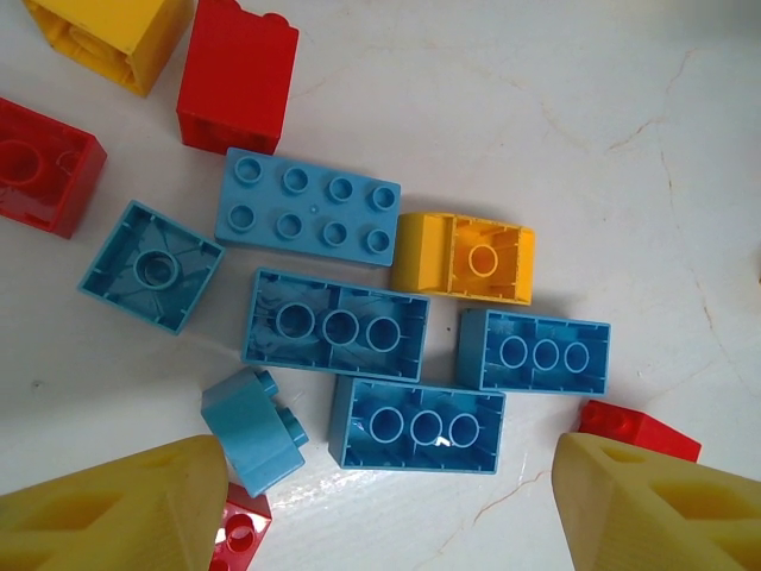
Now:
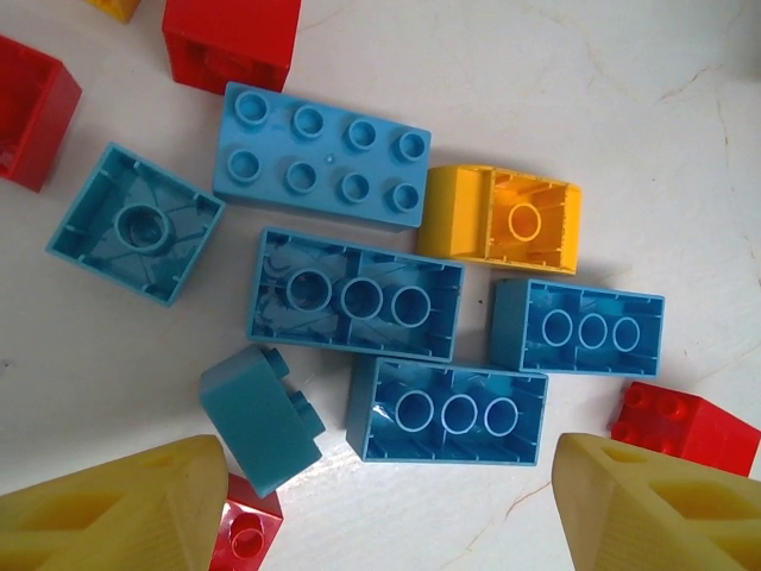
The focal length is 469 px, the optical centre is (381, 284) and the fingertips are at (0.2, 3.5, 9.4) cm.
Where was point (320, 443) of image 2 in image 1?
[304, 452]
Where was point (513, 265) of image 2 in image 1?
[472, 298]
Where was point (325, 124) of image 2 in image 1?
[309, 181]
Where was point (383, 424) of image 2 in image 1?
[359, 436]
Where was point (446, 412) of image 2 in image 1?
[415, 426]
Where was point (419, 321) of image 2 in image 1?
[390, 347]
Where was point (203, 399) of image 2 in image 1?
[204, 414]
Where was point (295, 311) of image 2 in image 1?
[283, 338]
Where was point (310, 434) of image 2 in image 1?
[296, 445]
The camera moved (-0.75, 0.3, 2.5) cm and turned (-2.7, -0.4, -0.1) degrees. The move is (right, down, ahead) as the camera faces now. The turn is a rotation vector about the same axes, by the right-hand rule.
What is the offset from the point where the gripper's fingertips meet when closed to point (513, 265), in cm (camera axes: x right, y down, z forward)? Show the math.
Same point in image 1: (472, 298)
Lens distortion: small
Corrected for the turn = (472, 298) rotated by (2.7, 0.4, 0.1) degrees = (475, 276)
Parallax in x = 475 - 513 = -38 px
Pixels from centre = 475 - 381 = 94 px
Depth = (focal length × move right - pixels from centre × move ahead) / parallax = (469 × (-0.75) - 94 × 2.5) / (-38) = (-351.75 - 235) / (-38) = -586.75 / (-38) = 15.4 cm
Right of the camera = (x - centre x) × depth / focal length = (513 - 381) × 15.4 / 469 = 4.3 cm
Down from the camera = (y - centre y) × depth / focal length = (265 - 284) × 15.4 / 469 = -0.6 cm
From the fingertips = (right, down, depth) - fingertips = (4.3, -0.6, 15.4) - (0.2, 3.5, 9.4) = (4.1, -4.1, 6.0) cm
Between the fingers? no
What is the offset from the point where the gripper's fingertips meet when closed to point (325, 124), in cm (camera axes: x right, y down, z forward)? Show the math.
Same point in image 1: (309, 181)
Lens distortion: small
Corrected for the turn = (309, 181) rotated by (2.7, 0.4, 0.1) degrees = (312, 158)
Parallax in y = 158 - 124 = 34 px
Pixels from centre = 158 - 284 = -126 px
Depth = (focal length × move down - pixels from centre × move ahead) / parallax = (469 × 0.3 - (-126) × 2.5) / 34 = (140.7 - (-315)) / 34 = 455.7 / 34 = 13.4 cm
Right of the camera = (x - centre x) × depth / focal length = (325 - 381) × 13.4 / 469 = -1.6 cm
Down from the camera = (y - centre y) × depth / focal length = (124 - 284) × 13.4 / 469 = -4.6 cm
From the fingertips = (right, down, depth) - fingertips = (-1.6, -4.6, 13.4) - (0.2, 3.5, 9.4) = (-1.8, -8.1, 4.0) cm
Between the fingers? no
